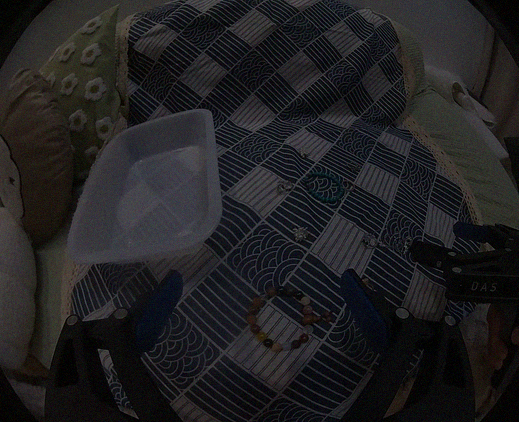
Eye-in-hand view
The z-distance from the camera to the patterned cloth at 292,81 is 0.362 meters.
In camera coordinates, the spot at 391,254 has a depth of 0.227 meters.
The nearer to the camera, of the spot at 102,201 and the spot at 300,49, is the spot at 102,201.
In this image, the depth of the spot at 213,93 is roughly 0.362 meters.
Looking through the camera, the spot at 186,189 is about 0.299 meters away.
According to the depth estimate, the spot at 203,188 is 0.299 meters from the camera.
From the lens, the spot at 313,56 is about 0.323 meters away.
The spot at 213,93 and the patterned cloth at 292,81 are 0.173 meters apart.
